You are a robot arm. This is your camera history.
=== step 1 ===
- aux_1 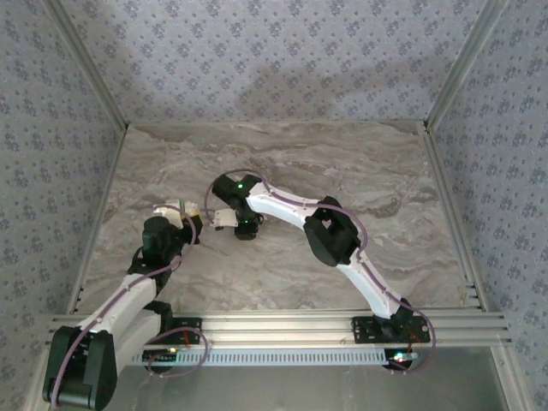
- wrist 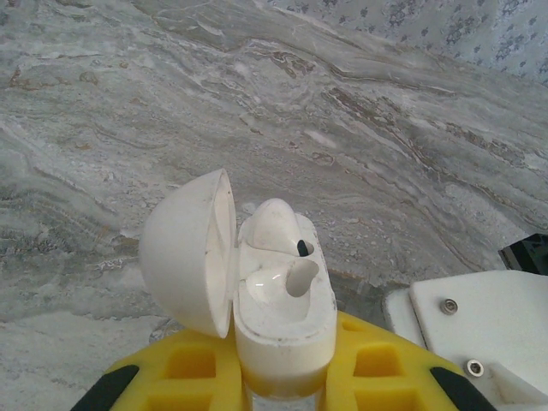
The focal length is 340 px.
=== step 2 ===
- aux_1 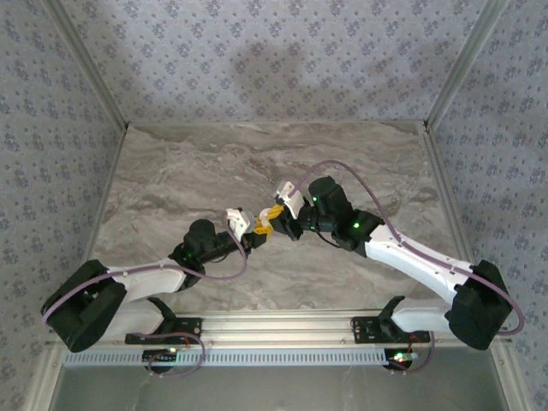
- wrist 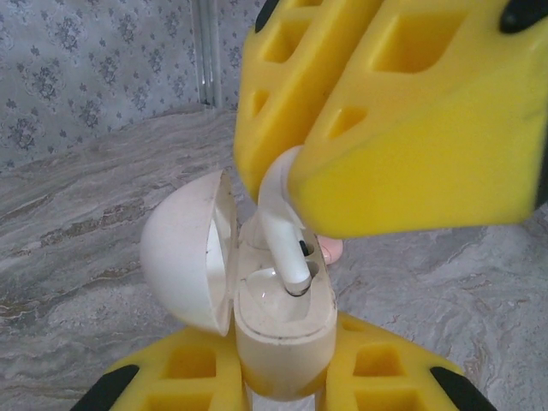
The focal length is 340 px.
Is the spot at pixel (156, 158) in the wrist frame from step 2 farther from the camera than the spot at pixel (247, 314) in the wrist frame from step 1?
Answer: Yes
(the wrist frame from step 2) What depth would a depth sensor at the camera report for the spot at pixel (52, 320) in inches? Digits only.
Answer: 11.0
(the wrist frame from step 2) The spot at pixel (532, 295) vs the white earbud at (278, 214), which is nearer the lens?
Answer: white earbud at (278, 214)
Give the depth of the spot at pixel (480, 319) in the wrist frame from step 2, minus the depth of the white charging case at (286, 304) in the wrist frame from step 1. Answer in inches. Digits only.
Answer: 9.1
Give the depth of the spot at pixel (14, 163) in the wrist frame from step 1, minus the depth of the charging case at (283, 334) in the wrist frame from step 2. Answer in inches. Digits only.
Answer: 5.8
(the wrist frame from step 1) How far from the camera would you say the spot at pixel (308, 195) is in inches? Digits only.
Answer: 10.6
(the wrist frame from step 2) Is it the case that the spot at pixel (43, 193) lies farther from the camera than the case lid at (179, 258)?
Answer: Yes
